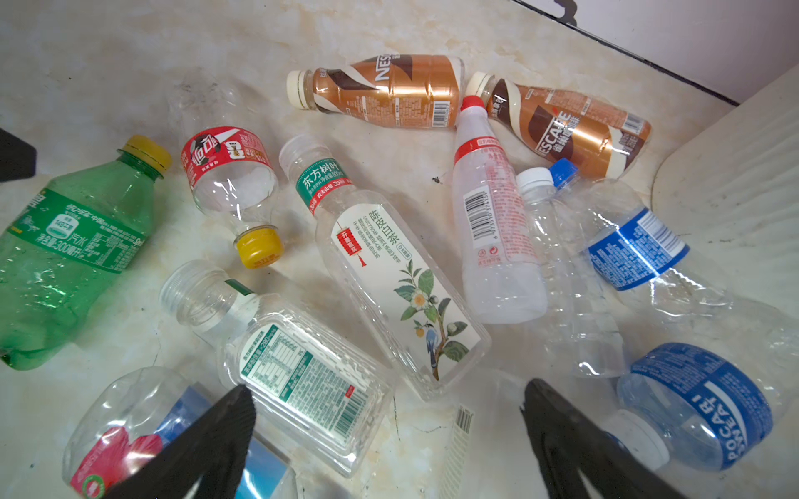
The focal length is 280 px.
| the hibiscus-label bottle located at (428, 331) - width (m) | 0.060 |
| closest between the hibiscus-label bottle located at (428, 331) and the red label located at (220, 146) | hibiscus-label bottle |
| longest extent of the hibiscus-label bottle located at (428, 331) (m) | 0.201 |
